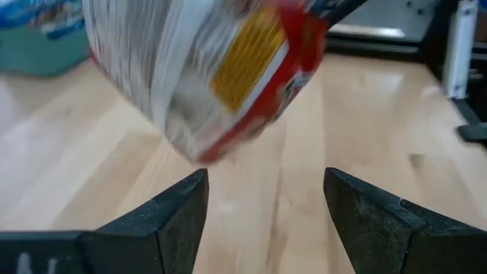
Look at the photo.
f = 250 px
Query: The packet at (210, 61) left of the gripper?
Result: yes
